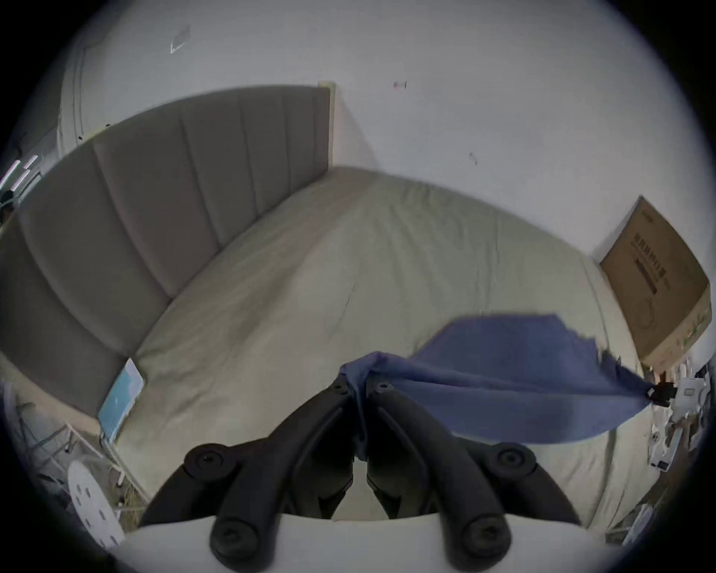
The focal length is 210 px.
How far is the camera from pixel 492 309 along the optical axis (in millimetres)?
356

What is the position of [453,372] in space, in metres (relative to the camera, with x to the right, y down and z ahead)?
(0.130, 0.116, 0.257)

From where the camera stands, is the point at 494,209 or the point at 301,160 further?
the point at 494,209

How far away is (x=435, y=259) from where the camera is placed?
17.05 inches

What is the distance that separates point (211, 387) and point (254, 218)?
1.384 ft

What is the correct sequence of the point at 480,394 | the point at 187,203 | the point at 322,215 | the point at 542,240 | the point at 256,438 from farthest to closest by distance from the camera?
the point at 542,240, the point at 322,215, the point at 187,203, the point at 480,394, the point at 256,438

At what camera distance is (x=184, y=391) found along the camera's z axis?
0.209 m

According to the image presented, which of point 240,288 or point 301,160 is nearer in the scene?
point 240,288

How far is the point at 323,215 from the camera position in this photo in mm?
512

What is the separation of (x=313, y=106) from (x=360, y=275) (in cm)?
62.5

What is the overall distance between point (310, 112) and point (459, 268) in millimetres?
665

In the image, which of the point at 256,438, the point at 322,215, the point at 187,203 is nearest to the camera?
the point at 256,438

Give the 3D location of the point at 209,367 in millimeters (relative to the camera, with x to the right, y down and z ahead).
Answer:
(-212, 114, 241)

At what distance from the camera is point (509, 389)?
24.5 centimetres

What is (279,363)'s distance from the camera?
0.263 meters

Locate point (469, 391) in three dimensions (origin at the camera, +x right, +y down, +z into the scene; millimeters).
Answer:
(149, 139, 238)

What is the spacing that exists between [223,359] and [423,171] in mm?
886

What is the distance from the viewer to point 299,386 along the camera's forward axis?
0.806ft

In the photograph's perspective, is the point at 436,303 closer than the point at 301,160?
Yes

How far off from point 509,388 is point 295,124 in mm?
807

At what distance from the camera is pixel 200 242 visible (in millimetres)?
358

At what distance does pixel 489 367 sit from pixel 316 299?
0.294m

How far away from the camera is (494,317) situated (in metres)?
0.340
